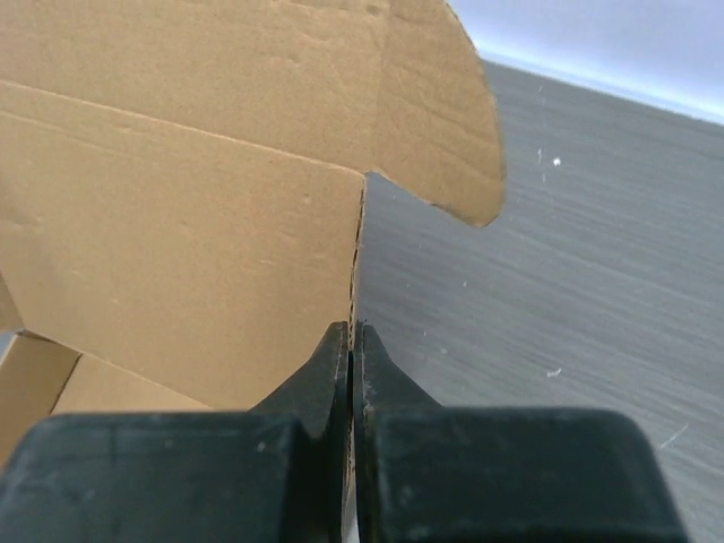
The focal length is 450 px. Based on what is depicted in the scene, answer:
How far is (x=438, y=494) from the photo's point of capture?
0.031 metres

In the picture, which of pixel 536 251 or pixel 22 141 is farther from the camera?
pixel 536 251

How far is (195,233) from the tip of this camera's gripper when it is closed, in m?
0.082

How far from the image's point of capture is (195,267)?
198mm

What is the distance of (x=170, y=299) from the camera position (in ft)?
0.719

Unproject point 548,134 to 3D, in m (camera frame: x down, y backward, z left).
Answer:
(-0.146, -0.451, -0.196)

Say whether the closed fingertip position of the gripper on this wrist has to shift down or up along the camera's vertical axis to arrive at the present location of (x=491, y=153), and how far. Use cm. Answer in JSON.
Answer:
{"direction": "up", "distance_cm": 5.0}

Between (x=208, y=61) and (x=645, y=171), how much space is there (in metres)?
0.435

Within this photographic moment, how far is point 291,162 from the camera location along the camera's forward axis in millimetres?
147

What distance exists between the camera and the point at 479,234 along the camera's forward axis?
411 millimetres

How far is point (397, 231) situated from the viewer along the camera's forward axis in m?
0.421

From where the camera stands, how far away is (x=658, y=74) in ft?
1.480

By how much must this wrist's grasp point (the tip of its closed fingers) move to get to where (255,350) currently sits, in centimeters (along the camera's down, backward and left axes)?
(1.8, -6.6, 4.7)

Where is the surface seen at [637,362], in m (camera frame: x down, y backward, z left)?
(0.069, -0.352, -0.225)

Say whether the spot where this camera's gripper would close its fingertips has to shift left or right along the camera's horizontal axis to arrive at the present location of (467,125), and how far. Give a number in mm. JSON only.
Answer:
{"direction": "right", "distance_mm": 31}

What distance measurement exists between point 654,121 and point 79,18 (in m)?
0.500

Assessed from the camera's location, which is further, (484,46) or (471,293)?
(484,46)

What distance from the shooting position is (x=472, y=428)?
3.4 centimetres

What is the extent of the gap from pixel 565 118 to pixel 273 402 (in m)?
0.479

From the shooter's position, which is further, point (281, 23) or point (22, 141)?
point (22, 141)

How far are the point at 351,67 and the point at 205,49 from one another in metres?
0.048

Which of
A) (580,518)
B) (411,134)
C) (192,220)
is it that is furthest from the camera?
(192,220)

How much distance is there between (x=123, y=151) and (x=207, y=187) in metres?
0.040

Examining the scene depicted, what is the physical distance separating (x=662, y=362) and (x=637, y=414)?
0.049 metres

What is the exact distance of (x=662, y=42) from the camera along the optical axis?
0.427 m

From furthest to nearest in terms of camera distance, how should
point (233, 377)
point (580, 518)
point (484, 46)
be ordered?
point (484, 46) > point (233, 377) > point (580, 518)

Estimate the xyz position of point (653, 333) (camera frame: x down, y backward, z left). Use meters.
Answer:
(0.046, -0.360, -0.244)
